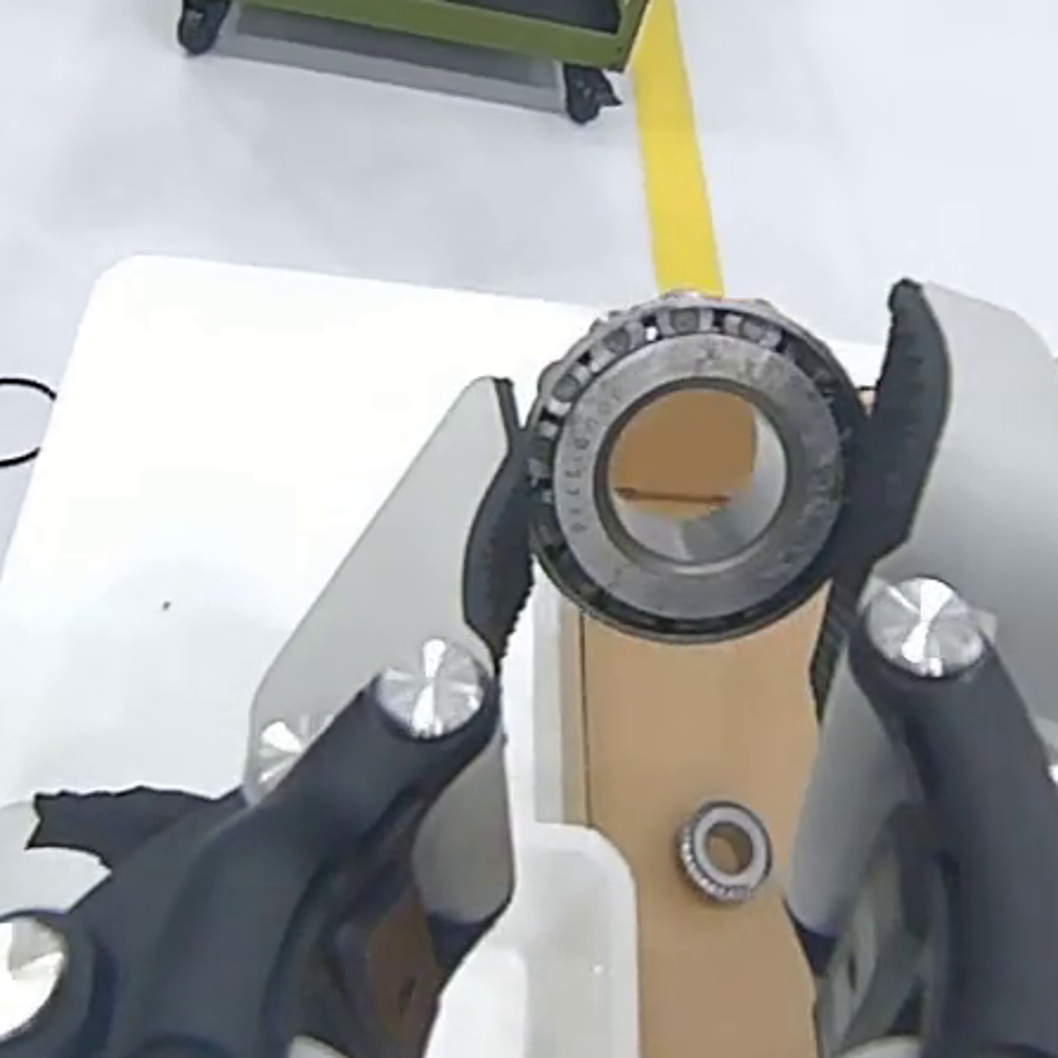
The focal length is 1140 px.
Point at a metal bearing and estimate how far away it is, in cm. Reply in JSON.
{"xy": [723, 573], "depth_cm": 11.9}
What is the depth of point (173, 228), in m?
1.375
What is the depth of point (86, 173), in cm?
138.8
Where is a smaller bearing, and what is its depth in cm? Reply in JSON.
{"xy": [723, 850], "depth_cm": 45.3}
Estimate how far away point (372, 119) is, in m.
1.593
